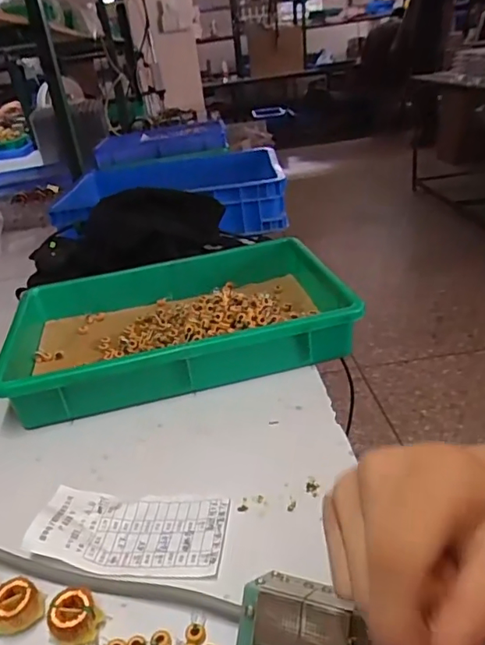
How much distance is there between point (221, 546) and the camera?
1.183 ft

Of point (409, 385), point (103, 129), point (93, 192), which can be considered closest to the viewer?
point (93, 192)

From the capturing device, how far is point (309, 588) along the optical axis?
0.311 metres

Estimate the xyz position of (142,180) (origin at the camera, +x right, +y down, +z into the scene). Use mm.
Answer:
(-257, -364, 1350)

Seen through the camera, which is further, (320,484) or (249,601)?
(320,484)

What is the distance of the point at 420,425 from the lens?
4.997 ft

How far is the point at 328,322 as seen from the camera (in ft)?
1.703

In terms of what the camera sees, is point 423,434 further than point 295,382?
Yes

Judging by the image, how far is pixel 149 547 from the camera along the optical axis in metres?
0.373

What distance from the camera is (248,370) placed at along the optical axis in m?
0.535

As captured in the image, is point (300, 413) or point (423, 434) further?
point (423, 434)

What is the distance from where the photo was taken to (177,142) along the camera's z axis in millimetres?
1478

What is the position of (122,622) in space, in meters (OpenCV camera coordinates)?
(-0.076, 0.188, 0.329)

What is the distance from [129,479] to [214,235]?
45.1cm

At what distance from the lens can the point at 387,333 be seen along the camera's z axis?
2.000 meters

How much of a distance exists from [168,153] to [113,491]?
1.195m

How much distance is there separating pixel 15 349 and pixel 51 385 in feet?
0.428

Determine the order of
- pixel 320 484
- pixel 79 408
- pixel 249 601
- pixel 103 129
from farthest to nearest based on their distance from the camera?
1. pixel 103 129
2. pixel 79 408
3. pixel 320 484
4. pixel 249 601

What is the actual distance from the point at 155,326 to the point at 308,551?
0.360 meters

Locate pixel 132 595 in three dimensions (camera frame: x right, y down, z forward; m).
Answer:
(-0.071, 0.176, 0.339)

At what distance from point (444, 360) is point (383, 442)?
0.442 metres

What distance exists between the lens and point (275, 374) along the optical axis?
0.547 metres

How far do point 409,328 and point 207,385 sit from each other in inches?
64.98
